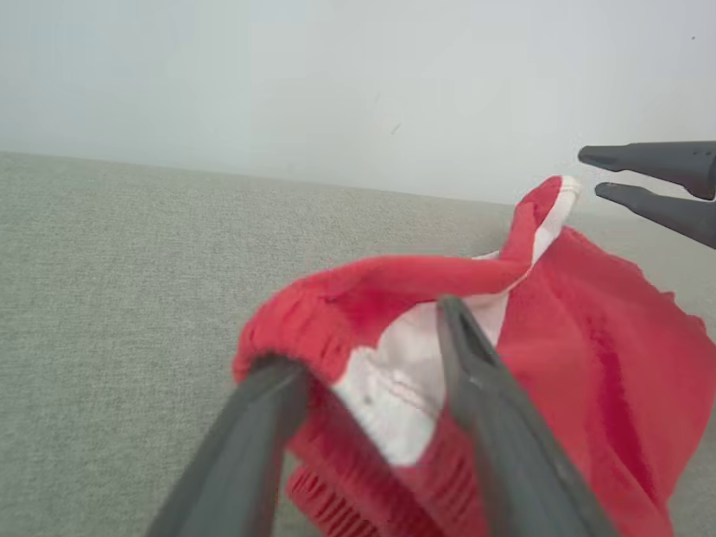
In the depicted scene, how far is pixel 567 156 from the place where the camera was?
24.06 inches

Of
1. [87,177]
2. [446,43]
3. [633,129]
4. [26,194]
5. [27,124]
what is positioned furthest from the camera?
[633,129]

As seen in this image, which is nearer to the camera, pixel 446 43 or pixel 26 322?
pixel 26 322

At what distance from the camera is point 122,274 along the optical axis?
201mm

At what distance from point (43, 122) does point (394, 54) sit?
36.9 cm

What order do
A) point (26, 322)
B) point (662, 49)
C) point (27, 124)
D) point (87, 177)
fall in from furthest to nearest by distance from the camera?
point (662, 49)
point (27, 124)
point (87, 177)
point (26, 322)

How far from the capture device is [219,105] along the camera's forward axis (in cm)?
45.2

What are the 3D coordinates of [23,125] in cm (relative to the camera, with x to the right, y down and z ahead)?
(-33.2, -14.3, 41.2)

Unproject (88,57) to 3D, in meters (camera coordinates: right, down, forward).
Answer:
(-0.253, -0.199, 0.395)

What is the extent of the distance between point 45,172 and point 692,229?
1.299ft

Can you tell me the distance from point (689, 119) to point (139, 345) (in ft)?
2.617

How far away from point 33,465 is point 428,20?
19.74 inches

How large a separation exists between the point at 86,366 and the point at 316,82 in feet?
1.295

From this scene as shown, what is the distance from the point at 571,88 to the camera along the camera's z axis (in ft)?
1.803

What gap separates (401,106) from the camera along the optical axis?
506 millimetres

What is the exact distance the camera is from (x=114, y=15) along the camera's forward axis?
15.10 inches

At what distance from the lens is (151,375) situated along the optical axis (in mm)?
162

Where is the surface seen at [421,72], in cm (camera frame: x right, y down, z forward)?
(7.2, -22.5, 48.8)

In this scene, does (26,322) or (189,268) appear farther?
(189,268)

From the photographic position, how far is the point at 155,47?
0.406m

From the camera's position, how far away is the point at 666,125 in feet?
2.047

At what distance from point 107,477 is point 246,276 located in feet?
0.381

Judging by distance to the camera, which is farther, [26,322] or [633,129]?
[633,129]
